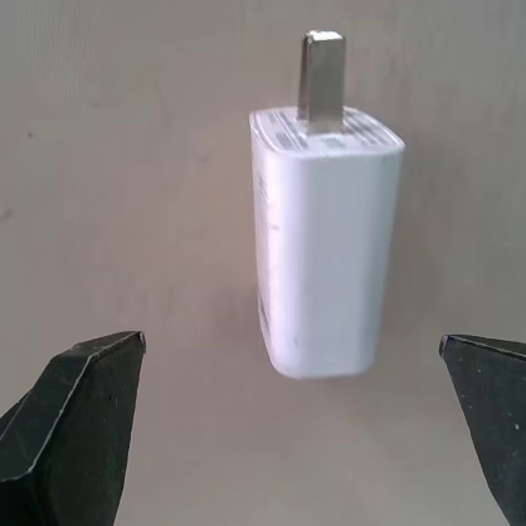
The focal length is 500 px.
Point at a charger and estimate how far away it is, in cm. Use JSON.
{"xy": [322, 240], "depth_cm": 9.6}
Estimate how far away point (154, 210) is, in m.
0.128
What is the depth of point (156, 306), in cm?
14.0
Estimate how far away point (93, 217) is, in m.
0.127
